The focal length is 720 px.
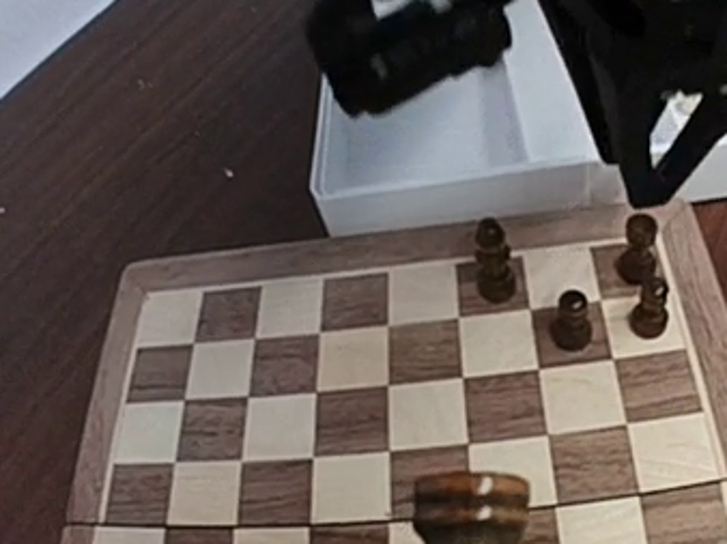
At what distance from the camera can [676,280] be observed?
0.956 ft

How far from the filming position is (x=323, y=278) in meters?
0.34

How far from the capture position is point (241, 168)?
0.44 m

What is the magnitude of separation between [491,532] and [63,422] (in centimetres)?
31.9

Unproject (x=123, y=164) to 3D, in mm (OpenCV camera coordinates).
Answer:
(-163, -70, 469)

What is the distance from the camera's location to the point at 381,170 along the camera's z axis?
1.324 ft

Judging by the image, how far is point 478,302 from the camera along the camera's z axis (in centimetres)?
31.0

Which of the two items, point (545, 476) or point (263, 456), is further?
point (263, 456)

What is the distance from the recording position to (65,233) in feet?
1.44

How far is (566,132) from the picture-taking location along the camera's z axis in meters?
0.39

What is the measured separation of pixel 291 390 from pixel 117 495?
89mm

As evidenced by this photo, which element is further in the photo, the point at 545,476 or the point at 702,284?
the point at 702,284

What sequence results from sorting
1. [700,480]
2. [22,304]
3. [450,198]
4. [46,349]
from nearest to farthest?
[700,480] < [450,198] < [46,349] < [22,304]

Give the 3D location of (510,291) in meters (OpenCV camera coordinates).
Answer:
(0.063, 0.009, 0.306)

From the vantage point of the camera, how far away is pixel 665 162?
234 mm

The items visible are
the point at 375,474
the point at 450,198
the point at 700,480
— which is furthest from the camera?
the point at 450,198

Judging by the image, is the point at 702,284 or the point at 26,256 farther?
the point at 26,256

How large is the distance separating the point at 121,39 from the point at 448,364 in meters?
0.44

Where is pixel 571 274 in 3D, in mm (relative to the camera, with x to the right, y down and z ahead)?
(90, 1, 308)

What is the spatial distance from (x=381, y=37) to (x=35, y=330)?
30.4cm

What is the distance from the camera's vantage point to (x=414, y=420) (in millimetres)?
282

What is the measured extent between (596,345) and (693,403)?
0.05m

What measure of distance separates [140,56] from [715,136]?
468mm
